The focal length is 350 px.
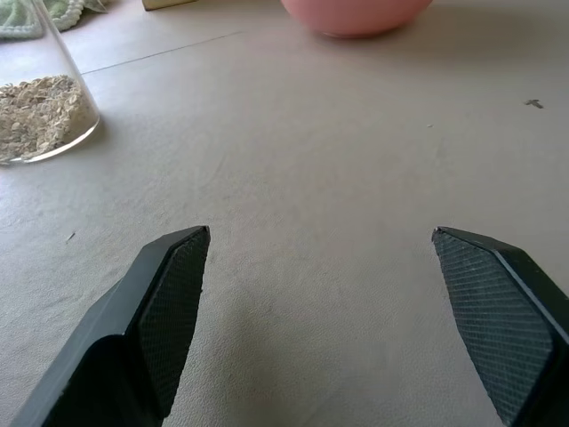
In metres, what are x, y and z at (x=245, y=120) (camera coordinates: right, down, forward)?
(-0.021, -0.053, 0.191)

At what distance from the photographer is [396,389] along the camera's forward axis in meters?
0.09

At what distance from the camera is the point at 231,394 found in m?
0.10

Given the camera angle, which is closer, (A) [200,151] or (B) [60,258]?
(B) [60,258]

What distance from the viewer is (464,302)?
0.09m

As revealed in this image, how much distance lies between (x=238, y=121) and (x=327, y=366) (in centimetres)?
13.9

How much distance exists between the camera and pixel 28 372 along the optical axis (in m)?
0.11

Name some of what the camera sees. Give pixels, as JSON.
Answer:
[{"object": "bowl", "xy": [356, 13]}]

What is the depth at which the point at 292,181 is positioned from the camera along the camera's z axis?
0.500 feet

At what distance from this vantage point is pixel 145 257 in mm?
76

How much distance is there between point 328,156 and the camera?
16.2cm

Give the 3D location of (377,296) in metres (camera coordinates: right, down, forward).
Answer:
(0.030, 0.025, 0.111)

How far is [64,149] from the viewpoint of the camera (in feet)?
0.64

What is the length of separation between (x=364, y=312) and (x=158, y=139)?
143mm

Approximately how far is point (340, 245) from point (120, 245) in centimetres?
8.6

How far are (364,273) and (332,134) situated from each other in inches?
3.22

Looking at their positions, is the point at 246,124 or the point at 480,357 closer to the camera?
the point at 480,357

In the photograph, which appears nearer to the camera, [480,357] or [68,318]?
[480,357]
